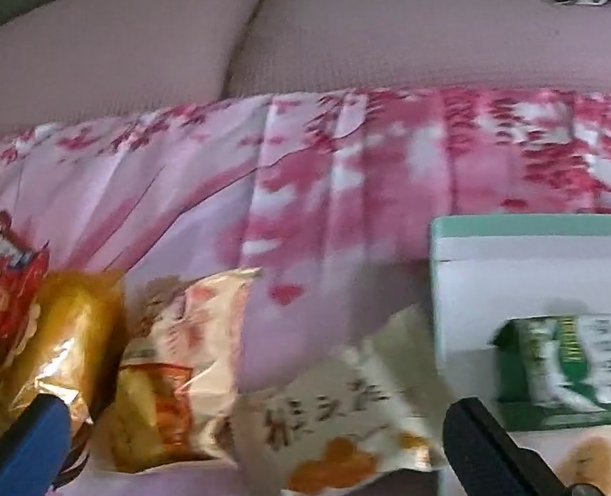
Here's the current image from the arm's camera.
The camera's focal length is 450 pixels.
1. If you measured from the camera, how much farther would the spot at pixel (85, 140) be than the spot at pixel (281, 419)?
17.7 cm
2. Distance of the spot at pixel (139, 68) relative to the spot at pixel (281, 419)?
42.4 cm
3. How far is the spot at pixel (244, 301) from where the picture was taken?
19.8 cm
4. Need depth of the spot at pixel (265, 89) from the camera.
38.7 cm
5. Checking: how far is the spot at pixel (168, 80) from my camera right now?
42.8 cm
